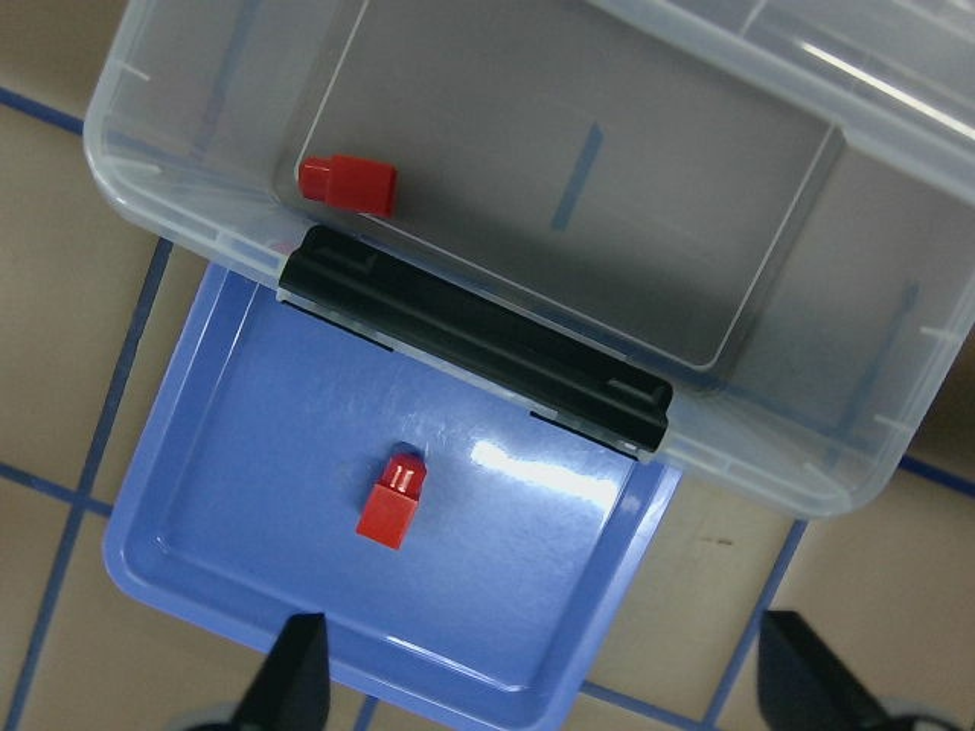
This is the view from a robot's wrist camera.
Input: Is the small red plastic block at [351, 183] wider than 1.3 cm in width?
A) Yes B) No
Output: A)
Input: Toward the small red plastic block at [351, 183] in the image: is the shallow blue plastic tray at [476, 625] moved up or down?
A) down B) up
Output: B)
